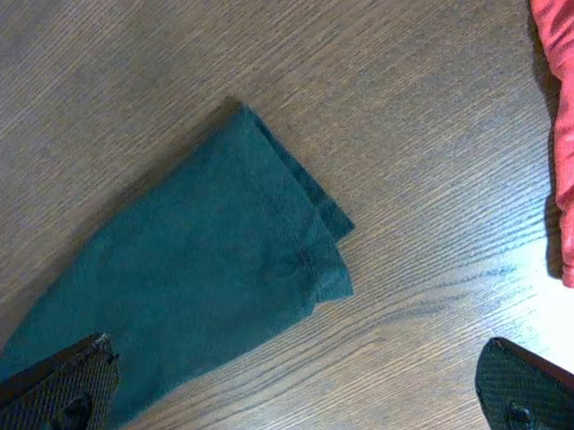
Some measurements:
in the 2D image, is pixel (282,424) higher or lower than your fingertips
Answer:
lower
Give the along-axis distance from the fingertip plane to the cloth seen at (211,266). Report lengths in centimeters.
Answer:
16.0 cm
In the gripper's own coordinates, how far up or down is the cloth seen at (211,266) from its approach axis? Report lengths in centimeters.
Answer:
7.6 cm down
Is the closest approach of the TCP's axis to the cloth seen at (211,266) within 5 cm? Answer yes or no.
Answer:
no
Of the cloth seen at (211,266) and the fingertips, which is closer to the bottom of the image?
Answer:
the fingertips
